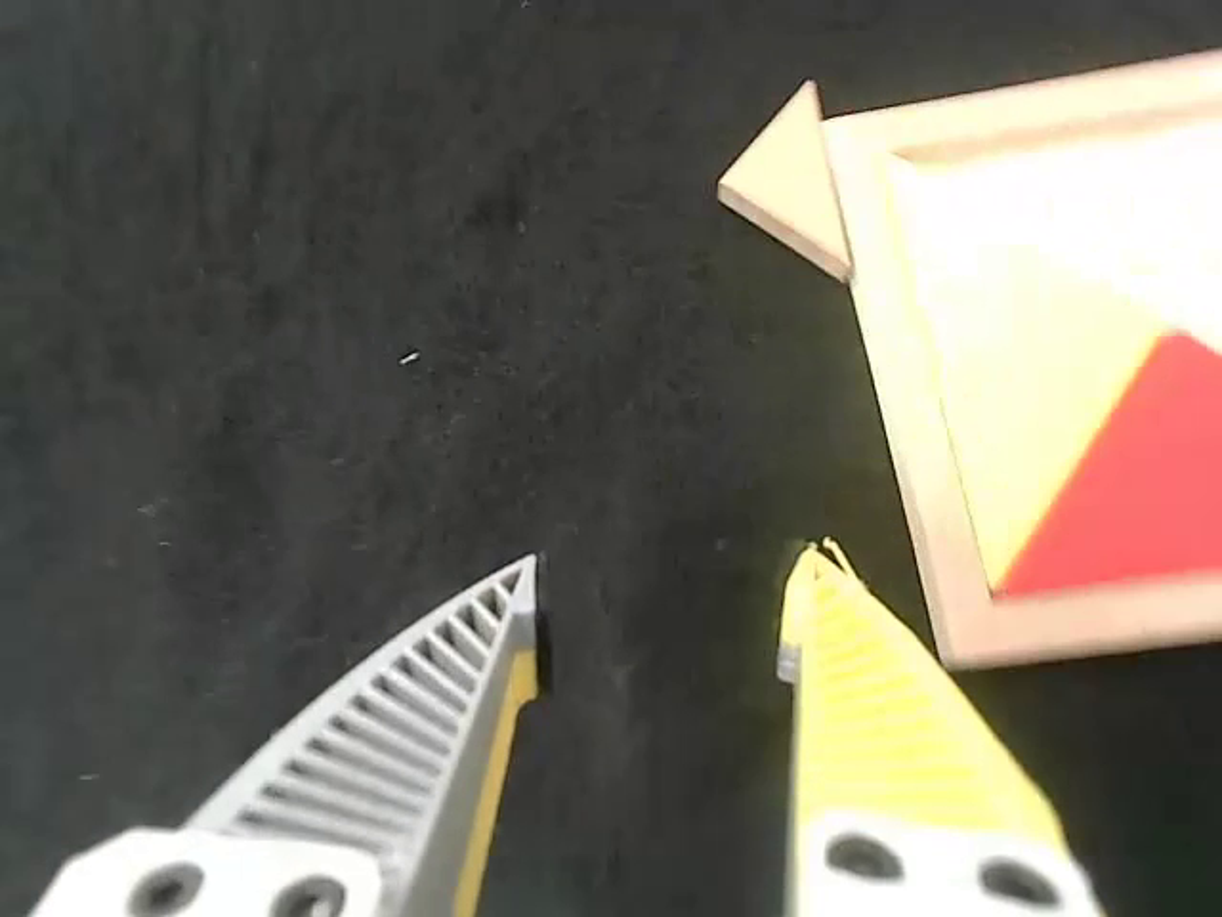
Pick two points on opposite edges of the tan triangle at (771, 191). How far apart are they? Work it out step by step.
True span ~ 2.5 cm
Edge pixels: (721, 201), (833, 180)
Span in pixels = sqrt((833 - 721)**2 + (201 - 180)**2) = 114 px
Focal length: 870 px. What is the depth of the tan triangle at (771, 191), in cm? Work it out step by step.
Depth = focal length * true span / span in pixels = 870 * 2.5 / 114 = 19.1 cm
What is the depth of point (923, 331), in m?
0.182
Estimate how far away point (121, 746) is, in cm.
17.3
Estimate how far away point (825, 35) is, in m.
0.209
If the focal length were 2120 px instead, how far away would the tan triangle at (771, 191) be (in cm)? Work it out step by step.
Depth = focal length * true span / span in pixels = 2120 * 2.5 / 114 = 46.5 cm
